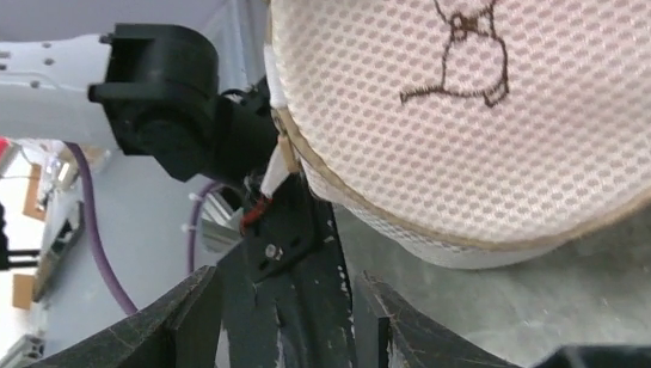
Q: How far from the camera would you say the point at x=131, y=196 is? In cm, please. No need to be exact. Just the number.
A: 63
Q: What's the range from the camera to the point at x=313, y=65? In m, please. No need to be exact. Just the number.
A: 0.20
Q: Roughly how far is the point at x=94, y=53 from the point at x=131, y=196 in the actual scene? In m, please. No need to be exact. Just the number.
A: 0.32
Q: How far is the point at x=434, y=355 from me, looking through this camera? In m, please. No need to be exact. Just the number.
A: 0.08
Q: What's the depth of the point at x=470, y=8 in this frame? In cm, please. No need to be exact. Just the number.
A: 18
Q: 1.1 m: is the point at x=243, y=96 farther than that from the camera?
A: no
